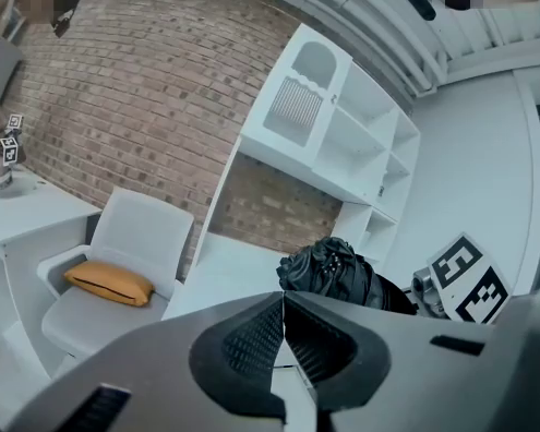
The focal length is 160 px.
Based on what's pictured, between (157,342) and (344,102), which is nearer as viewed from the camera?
(157,342)

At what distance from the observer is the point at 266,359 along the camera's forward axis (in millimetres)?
83

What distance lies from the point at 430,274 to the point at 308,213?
2.812 ft

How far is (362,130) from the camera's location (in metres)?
0.67

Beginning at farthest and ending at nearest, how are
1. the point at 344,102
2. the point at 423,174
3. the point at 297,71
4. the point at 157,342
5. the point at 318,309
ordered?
the point at 423,174 → the point at 344,102 → the point at 297,71 → the point at 318,309 → the point at 157,342

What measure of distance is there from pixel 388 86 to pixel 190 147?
1.65m

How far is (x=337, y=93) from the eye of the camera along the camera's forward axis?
0.57 metres

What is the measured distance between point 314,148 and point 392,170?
66.4cm

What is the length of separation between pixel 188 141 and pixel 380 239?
47.57 inches

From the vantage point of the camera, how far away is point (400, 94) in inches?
41.72

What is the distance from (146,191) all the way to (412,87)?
81.80 inches

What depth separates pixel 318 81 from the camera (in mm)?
550

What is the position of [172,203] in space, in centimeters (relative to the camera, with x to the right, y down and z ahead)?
(-48.4, -6.1, 76.5)

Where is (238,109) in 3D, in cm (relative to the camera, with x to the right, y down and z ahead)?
(-17.1, -55.3, 76.8)

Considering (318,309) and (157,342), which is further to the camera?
(318,309)

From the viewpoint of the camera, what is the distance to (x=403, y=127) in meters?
0.79

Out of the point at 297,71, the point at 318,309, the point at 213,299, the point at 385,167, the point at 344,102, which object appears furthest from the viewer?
the point at 344,102

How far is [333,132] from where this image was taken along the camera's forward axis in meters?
0.80

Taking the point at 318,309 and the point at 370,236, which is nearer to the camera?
the point at 318,309

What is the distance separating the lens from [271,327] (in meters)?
0.09

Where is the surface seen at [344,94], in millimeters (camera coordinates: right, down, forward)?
(427, -721, 782)

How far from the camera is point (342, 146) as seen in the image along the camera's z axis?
89.1 centimetres

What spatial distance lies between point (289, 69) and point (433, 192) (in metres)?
1.24
